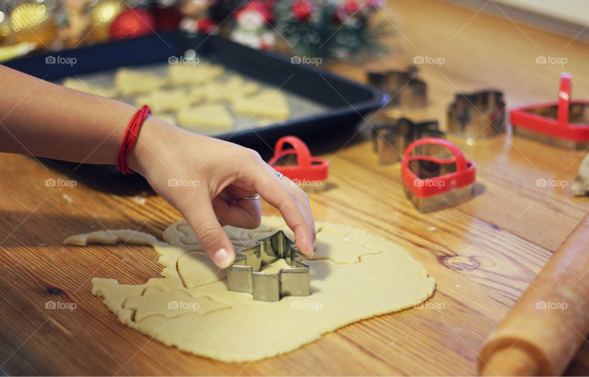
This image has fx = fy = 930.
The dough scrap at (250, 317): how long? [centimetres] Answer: At its longest, the dough scrap at (250, 317) measures roughly 24.1cm.
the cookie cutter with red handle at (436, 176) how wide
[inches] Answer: The cookie cutter with red handle at (436, 176) is roughly 2.5in across.
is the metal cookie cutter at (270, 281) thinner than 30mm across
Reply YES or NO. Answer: NO
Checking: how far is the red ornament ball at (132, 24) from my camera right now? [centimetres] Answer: Relative to the camera, the red ornament ball at (132, 24) sits at a depth of 115.4cm.
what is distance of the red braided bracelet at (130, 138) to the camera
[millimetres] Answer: Looking through the camera, the red braided bracelet at (130, 138) is about 679mm away.
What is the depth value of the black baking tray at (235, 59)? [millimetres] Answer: Measured from the camera, the black baking tray at (235, 59) is 1096mm away.
